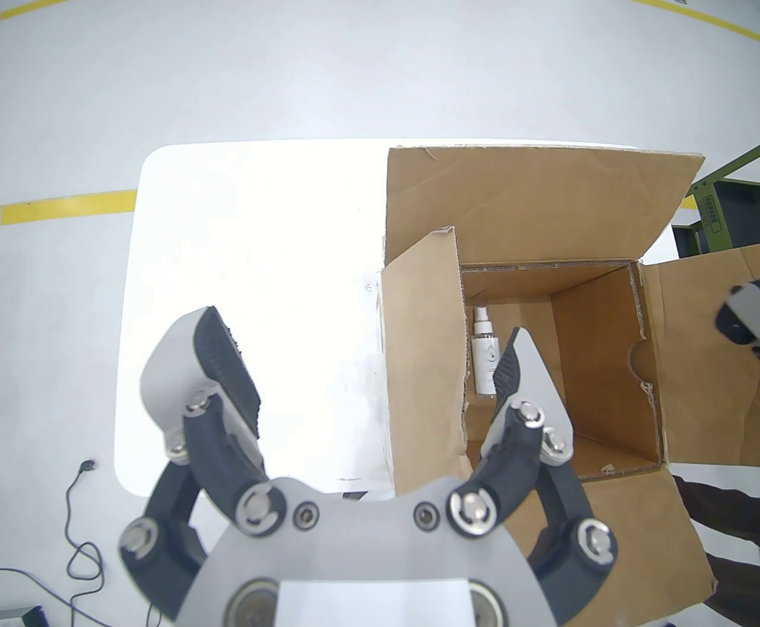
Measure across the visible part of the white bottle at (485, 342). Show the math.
True size ≈ 13.5 cm
Edges: (483, 306), (488, 396)
Size in the image = √((488 - 483)² + (396 - 306)²) = 90 px
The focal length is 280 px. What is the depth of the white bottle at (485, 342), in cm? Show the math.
Depth = focal length · true size / size in the image = 280 · 13.5 / 90 = 42.0 cm
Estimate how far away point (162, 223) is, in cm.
47.9
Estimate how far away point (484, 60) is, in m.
0.57
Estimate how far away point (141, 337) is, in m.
0.45
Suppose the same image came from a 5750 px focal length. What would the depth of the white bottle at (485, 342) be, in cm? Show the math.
Depth = focal length · true size / size in the image = 5750 · 13.5 / 90 = 862.5 cm
